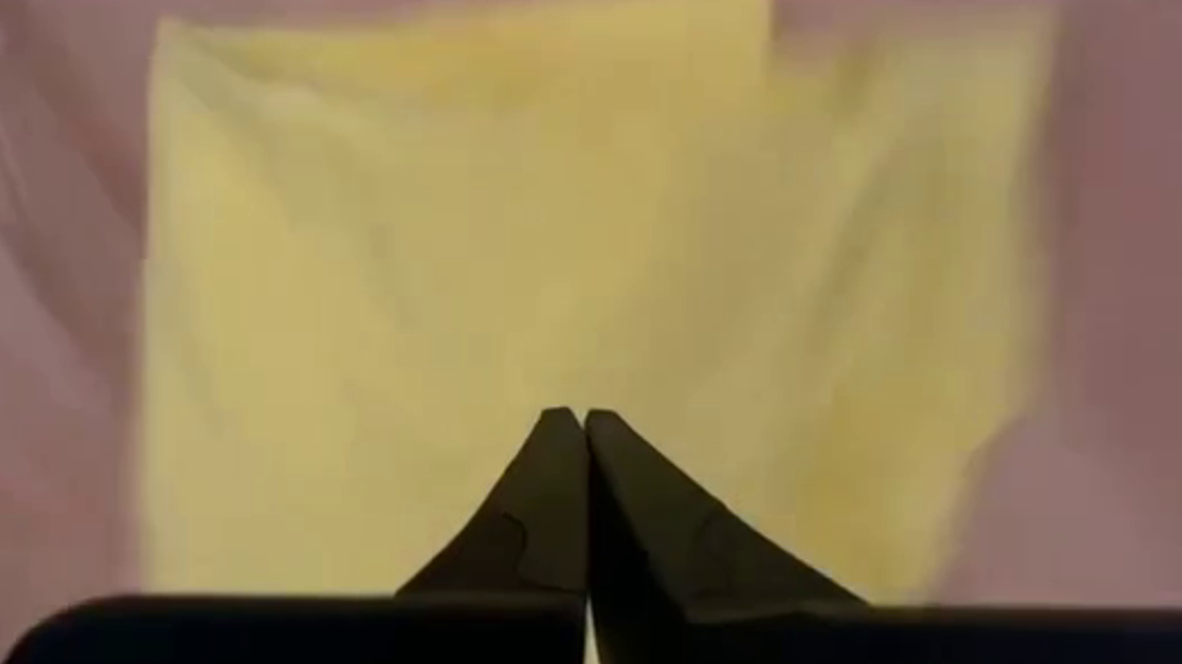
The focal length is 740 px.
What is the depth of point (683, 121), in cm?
17.5
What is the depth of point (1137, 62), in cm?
14.9
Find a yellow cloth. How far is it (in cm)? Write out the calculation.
Position in the image: (517, 210)
Edge pixels: (146, 276), (1032, 286)
Apparent span = √((1032 − 146)² + (286 − 276)²) = 886 px
Real span ≈ 23.8 cm
Distance = focal length × real span ÷ apparent span = 740 × 23.8 ÷ 886 = 19.9 cm
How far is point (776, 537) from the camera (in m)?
0.19
